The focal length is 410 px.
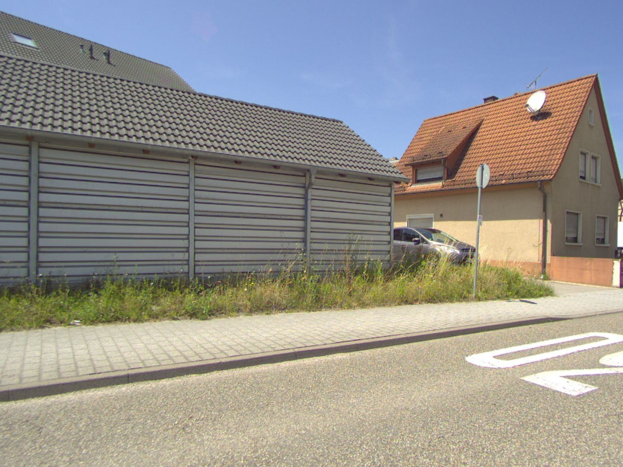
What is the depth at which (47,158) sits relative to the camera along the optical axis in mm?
7080

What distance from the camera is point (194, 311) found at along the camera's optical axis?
687cm

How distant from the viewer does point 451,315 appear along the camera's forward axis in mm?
7869

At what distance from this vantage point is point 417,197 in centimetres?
2227

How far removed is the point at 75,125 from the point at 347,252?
636 cm

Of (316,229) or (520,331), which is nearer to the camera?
(520,331)

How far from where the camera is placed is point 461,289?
33.5 ft

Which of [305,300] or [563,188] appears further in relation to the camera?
[563,188]

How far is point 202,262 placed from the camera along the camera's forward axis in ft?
28.0

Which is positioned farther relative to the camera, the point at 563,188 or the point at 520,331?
the point at 563,188

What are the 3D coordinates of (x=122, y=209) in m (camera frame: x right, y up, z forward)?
(-3.56, 0.44, 7.66)

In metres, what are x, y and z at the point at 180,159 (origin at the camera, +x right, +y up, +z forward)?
(-2.66, 1.43, 8.28)

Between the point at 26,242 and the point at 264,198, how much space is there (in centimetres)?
459

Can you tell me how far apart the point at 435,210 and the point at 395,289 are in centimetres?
1306

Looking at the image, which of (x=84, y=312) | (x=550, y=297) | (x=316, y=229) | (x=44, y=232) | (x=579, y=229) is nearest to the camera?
(x=84, y=312)

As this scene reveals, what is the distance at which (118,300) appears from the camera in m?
6.71

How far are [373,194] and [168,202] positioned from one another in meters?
5.30

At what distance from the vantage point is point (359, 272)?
977 centimetres

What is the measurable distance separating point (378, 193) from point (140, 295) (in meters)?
6.55

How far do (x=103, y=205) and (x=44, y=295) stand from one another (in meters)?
1.88

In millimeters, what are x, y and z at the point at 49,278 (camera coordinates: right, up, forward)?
(-4298, -708, 6600)

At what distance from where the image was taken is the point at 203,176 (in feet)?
27.8

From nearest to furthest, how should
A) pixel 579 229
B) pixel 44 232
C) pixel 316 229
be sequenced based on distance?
pixel 44 232, pixel 316 229, pixel 579 229
